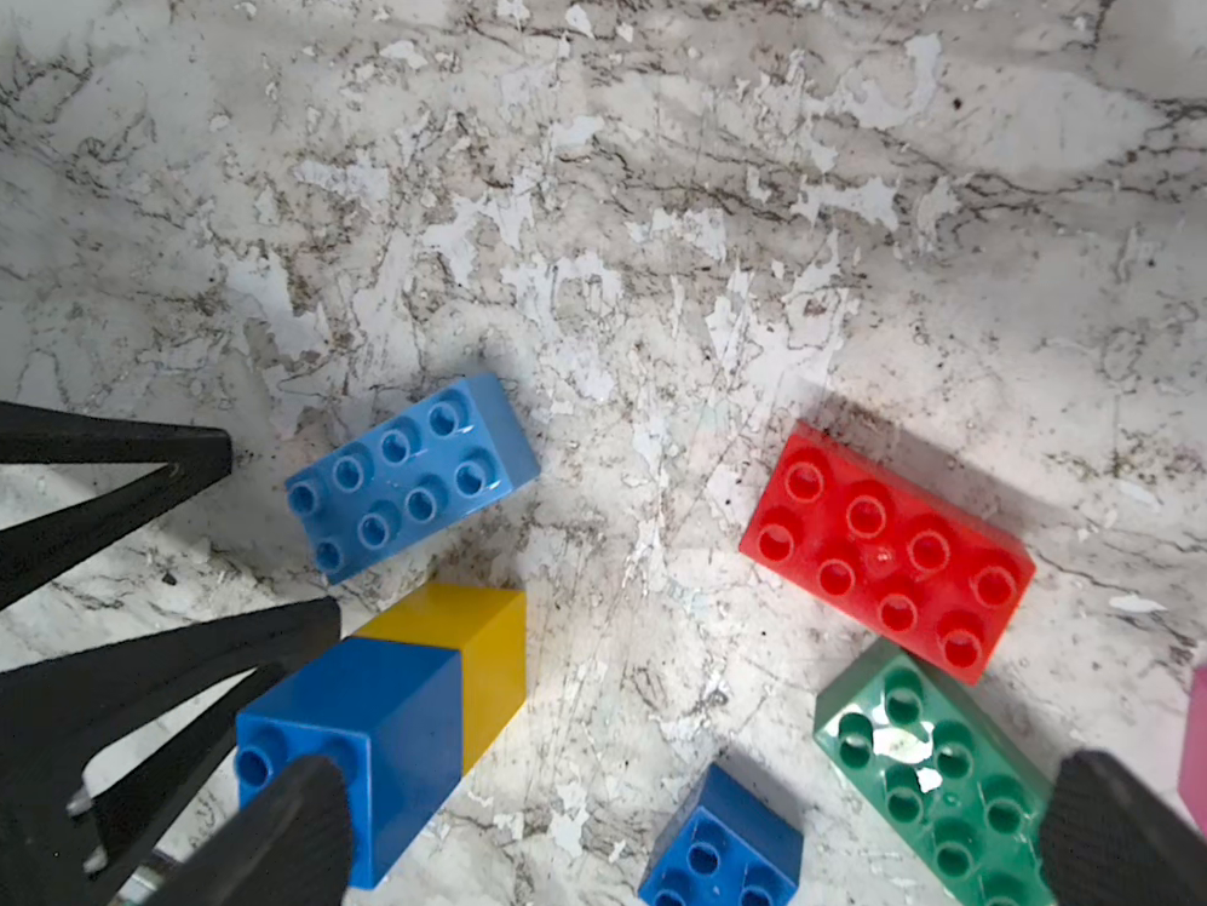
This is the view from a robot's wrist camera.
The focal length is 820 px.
If the picture were mirrored vertically, on which side of the yellow brick seen at [466, 618] would the blue brick seen at [724, 876] show up, left or right? Right
If this photo were turned upside down, which would then appear higher in it: the blue block seen at [442, 462] or the blue brick seen at [724, 876]? The blue brick
To make the blue block seen at [442, 462] bump the lego seen at [854, 533] by a sideways shove, should the shove go rightward or leftward, as the camera sees it? Rightward
Sweeping upward from the bottom border of the picture, would the blue block seen at [442, 462] be reached after the blue brick seen at [724, 876]? Yes
